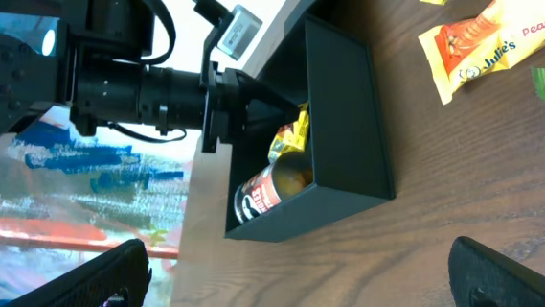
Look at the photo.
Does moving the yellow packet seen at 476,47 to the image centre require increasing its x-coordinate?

No.

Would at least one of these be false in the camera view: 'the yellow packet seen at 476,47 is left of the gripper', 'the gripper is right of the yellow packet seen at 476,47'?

Yes.

